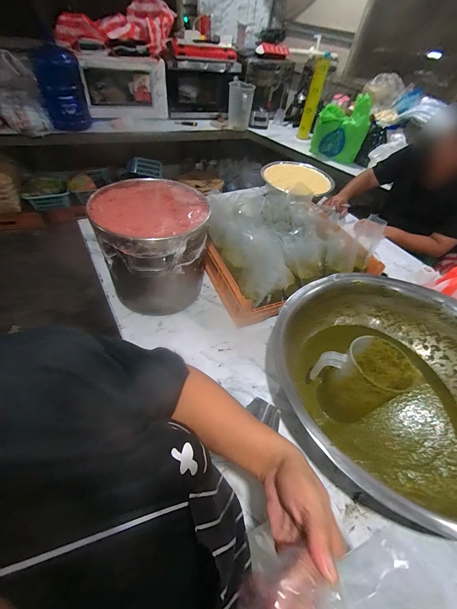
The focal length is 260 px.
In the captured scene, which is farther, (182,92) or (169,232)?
(182,92)

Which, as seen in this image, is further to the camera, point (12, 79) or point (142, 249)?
point (12, 79)

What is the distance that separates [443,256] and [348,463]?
4.319 feet

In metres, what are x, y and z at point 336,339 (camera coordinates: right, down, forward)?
(0.323, 0.104, 0.794)

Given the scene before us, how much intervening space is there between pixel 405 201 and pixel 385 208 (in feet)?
0.315

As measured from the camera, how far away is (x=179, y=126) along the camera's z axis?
6.913ft

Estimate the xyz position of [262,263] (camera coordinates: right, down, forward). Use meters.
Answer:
(0.096, -0.114, 0.743)

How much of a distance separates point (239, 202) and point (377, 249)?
0.661 meters

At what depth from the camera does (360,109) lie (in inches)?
72.80

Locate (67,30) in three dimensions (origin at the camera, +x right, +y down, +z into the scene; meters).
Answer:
(-0.940, -1.598, 1.545)

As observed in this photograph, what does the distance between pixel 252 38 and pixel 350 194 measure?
1636mm

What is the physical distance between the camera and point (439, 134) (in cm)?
122.4

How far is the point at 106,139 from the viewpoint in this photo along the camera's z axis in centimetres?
187.4

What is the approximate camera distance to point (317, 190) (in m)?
1.353

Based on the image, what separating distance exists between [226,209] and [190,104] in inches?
70.74

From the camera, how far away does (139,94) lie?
1.937 m

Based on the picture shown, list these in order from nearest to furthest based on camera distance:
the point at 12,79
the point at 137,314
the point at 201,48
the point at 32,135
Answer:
the point at 137,314 < the point at 12,79 < the point at 32,135 < the point at 201,48

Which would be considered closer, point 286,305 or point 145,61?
point 286,305

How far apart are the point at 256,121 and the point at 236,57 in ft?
1.441

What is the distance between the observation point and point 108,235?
1.953ft

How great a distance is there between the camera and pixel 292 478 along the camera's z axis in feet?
0.839

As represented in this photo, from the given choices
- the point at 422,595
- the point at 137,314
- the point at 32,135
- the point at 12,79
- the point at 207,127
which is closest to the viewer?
the point at 422,595

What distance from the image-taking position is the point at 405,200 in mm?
1429
